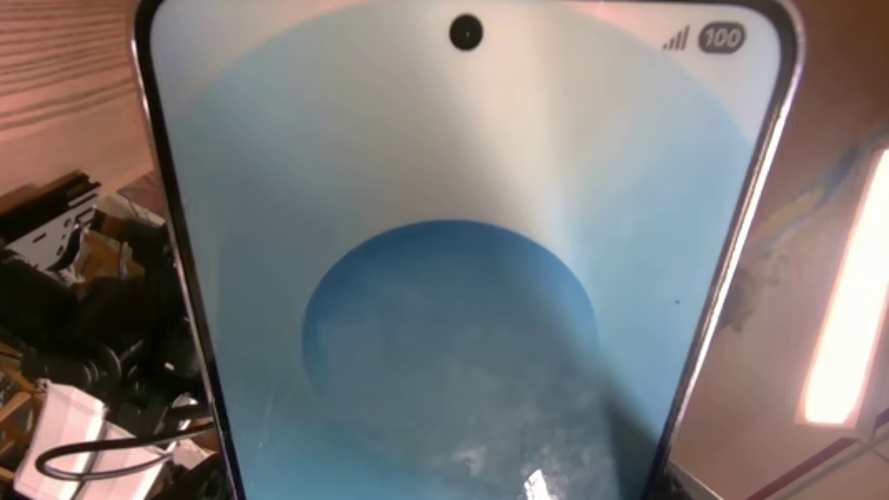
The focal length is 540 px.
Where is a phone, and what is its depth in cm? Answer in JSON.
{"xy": [463, 160], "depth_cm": 6.5}
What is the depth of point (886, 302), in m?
2.675
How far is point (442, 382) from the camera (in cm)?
7.8
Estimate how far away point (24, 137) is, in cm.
41.3
